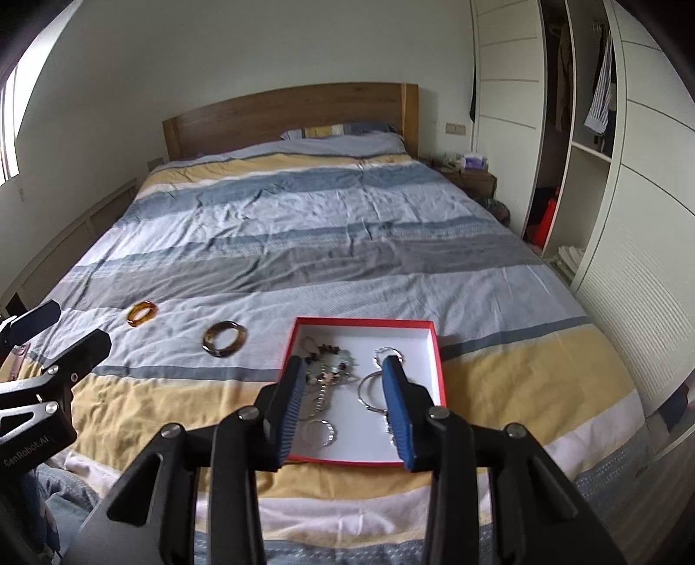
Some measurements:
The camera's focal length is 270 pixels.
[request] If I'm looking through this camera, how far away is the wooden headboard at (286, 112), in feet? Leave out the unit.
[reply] 4.8
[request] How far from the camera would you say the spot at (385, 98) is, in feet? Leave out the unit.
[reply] 4.7
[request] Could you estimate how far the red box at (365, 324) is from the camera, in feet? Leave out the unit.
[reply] 1.3
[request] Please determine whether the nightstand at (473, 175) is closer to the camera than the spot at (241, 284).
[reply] No
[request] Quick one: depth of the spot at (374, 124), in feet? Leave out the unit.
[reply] 4.9
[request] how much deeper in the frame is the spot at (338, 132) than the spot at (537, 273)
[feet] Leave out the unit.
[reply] 3.3
